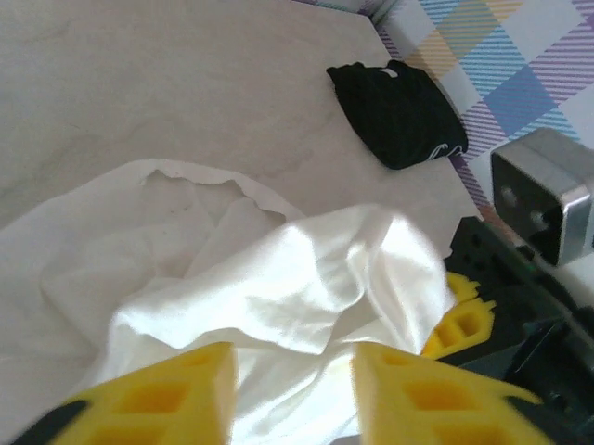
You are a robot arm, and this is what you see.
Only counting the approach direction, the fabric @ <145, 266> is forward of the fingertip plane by 16.8 centimeters.
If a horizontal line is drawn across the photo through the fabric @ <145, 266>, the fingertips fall below it.
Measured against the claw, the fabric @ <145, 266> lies left.
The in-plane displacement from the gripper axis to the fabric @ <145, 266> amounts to 11.3 centimeters left and 7.9 centimeters down.
